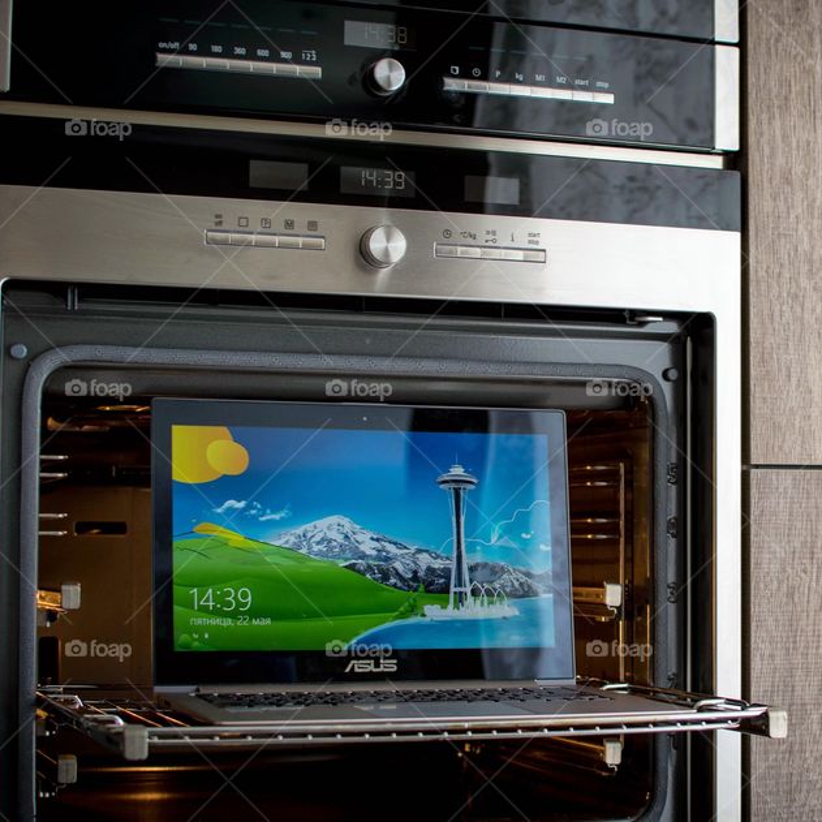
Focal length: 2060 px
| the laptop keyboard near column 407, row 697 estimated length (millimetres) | 278 |
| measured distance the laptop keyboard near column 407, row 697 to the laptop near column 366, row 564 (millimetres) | 108 |
